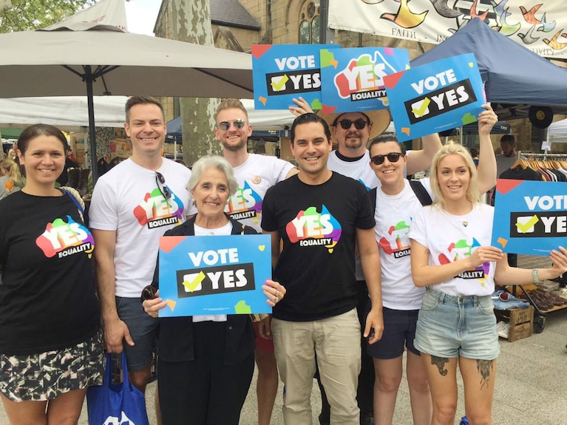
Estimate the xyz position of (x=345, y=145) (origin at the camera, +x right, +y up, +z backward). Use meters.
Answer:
(0.41, 0.45, -2.96)

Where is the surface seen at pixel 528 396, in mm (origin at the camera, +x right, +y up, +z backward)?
(1977, -1487, -3553)

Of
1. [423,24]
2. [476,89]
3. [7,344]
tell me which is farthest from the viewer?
[423,24]

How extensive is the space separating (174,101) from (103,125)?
877 inches

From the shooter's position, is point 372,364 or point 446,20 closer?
point 372,364

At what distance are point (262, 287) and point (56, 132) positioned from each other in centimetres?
130

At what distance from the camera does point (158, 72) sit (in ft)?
15.0

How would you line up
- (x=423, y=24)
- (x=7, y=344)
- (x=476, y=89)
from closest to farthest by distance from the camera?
(x=7, y=344)
(x=476, y=89)
(x=423, y=24)

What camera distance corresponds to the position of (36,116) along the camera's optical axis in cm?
720

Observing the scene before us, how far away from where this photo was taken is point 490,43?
4.96 meters

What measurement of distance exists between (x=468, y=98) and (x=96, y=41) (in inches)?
96.1

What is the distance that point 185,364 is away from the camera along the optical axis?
2226mm

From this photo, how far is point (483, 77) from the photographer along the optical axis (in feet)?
14.5

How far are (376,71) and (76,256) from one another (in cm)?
216

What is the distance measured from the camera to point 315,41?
22431mm

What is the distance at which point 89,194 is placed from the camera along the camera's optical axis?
22.7 feet

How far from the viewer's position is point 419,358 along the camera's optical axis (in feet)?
8.39

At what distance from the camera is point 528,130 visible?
57.0 ft

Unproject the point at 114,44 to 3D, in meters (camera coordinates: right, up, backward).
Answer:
(-1.13, 1.12, -3.03)

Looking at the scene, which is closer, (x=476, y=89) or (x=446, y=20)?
(x=476, y=89)

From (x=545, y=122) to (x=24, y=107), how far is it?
767cm

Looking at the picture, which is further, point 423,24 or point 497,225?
point 423,24

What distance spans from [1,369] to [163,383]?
0.74 metres
